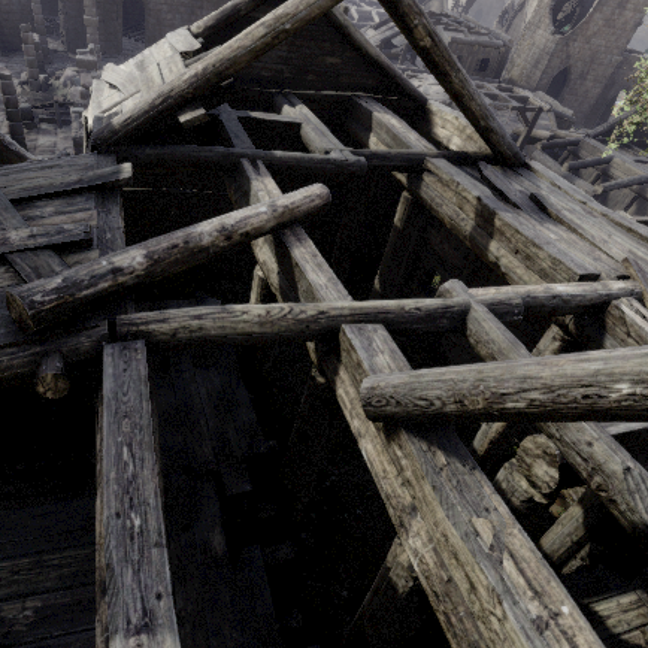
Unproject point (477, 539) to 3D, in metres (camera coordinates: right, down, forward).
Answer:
(1.09, 1.58, 3.54)

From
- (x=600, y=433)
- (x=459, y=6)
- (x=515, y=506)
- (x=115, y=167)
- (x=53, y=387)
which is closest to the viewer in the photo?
(x=53, y=387)

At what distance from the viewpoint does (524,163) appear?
11308 mm

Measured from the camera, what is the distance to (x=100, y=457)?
12.8ft

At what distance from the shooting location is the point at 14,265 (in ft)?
16.3

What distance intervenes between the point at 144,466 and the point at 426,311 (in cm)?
370

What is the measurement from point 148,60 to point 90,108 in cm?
215

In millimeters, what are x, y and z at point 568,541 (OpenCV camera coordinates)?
(3593, 3284, 7463)

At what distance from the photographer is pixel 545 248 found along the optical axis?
7.82m

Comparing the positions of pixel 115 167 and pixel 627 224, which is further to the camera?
pixel 627 224

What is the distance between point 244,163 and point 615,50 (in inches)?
1886

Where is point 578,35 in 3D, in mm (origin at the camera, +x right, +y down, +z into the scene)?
(20012, -23027, 43097)

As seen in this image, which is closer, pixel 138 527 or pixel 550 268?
pixel 138 527

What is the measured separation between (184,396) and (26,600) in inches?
142

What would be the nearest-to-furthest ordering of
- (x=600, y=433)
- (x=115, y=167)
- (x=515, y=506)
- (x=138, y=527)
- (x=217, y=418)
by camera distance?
(x=138, y=527) < (x=600, y=433) < (x=515, y=506) < (x=115, y=167) < (x=217, y=418)

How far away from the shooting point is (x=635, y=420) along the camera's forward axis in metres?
3.09

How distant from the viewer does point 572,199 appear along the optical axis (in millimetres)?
10225

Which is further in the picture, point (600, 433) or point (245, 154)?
point (245, 154)

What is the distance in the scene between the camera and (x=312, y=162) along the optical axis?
9.15 metres

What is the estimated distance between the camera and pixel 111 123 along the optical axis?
7.66m

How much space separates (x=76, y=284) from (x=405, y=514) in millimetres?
3605

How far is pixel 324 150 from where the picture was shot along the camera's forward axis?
31.6ft

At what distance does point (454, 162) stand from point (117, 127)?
6.87 metres
